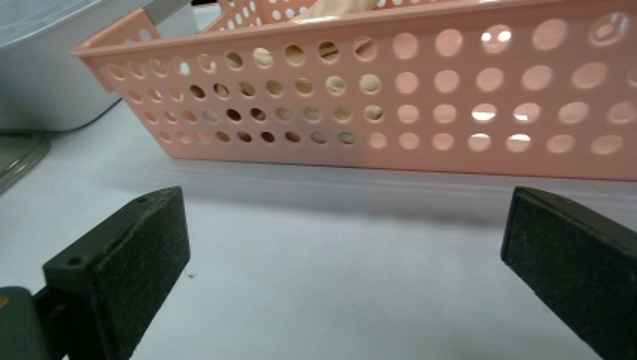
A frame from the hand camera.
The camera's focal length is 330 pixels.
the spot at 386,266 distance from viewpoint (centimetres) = 13.7
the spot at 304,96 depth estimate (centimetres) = 15.1
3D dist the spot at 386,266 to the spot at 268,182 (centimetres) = 8.6
